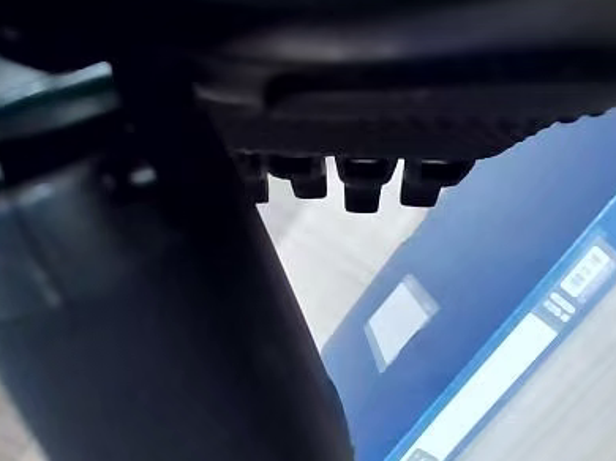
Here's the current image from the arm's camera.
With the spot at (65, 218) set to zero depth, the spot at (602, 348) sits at 16.9 centimetres.
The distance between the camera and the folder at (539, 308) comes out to 23.1 centimetres.
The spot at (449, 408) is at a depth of 24.3 centimetres.
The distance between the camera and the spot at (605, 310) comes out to 22.9 centimetres.
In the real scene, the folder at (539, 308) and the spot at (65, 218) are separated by 23.4 centimetres, point to point.
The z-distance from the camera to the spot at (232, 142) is 7.2 centimetres.
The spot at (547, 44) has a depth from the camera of 5.0 centimetres.
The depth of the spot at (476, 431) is 24.7 centimetres.
